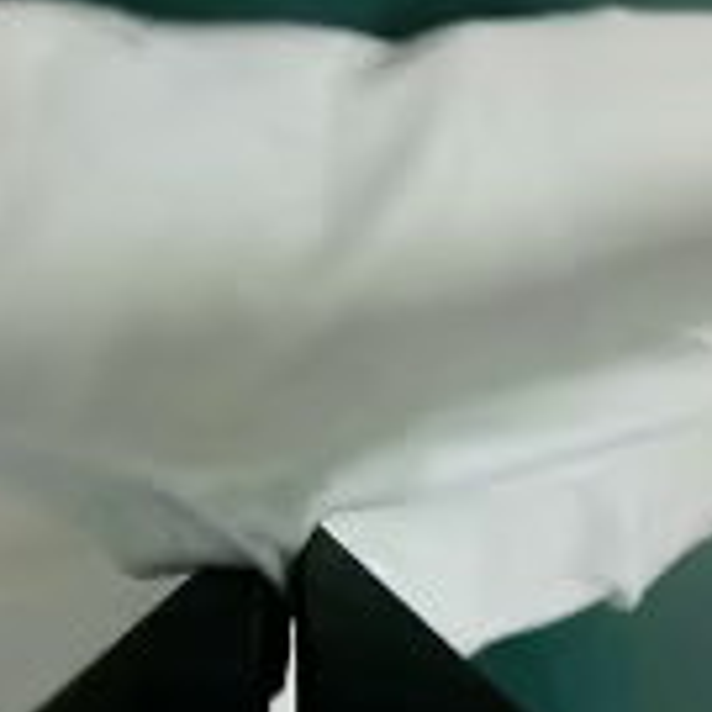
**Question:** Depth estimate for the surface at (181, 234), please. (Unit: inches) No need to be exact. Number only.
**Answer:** 12

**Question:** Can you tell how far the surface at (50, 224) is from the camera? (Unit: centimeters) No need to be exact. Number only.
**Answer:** 29

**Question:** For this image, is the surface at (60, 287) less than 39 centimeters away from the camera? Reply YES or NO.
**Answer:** YES

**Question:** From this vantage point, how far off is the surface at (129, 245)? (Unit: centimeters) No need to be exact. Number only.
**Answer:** 31

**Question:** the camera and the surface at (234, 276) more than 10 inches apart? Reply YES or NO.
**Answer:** YES

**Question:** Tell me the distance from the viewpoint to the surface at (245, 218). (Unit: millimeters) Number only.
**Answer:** 325

